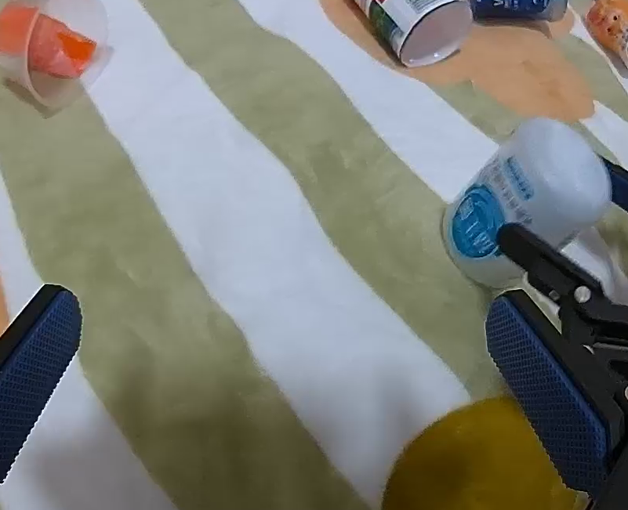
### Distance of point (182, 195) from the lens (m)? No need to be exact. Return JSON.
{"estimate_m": 0.23}

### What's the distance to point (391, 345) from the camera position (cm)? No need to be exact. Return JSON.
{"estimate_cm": 22}

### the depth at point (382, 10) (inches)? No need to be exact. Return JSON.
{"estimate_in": 12}

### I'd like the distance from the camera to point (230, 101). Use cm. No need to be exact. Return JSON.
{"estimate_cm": 26}

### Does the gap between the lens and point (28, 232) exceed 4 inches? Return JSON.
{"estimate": true}

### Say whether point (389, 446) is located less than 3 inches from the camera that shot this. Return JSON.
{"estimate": false}

